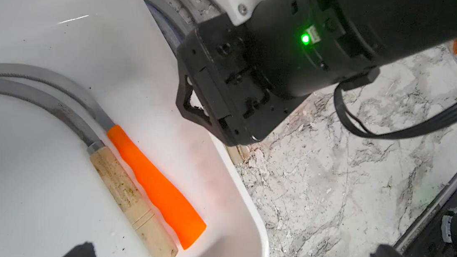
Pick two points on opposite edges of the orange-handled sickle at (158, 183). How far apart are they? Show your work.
True size ≈ 14.4 cm
Opposite edges: (118, 125), (196, 238)
Apparent size = √((196 - 118)² + (238 - 125)²) = 137 px
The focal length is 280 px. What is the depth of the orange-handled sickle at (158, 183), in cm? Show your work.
Depth = focal length × true size / apparent size = 280 × 14.4 / 137 = 29.4 cm
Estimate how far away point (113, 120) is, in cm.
32.0
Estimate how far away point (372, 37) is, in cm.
10.8
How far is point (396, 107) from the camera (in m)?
0.457
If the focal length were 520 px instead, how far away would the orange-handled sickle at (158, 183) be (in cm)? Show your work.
Depth = focal length × true size / apparent size = 520 × 14.4 / 137 = 54.7 cm
